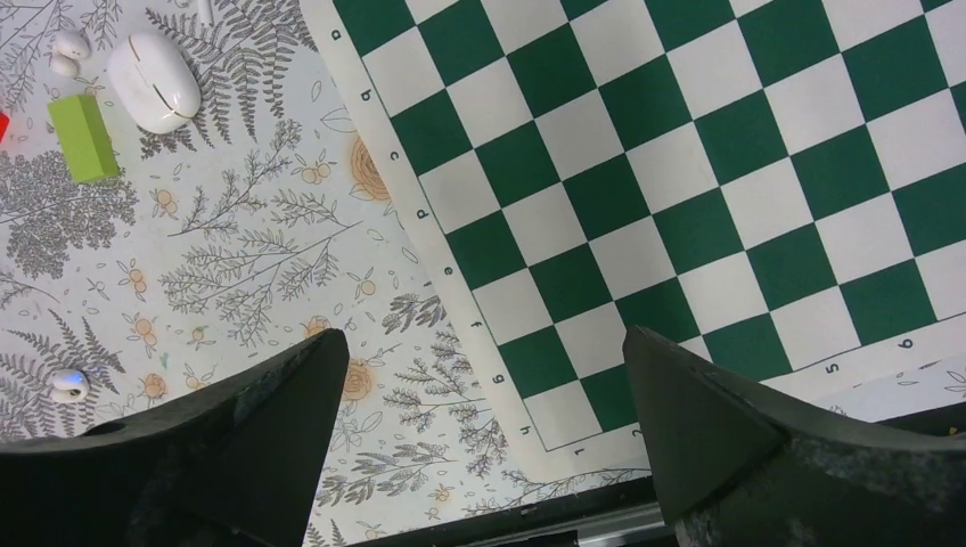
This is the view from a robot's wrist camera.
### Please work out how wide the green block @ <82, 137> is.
about 30 millimetres

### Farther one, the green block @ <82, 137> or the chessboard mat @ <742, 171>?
the green block

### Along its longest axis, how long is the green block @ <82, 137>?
about 53 millimetres

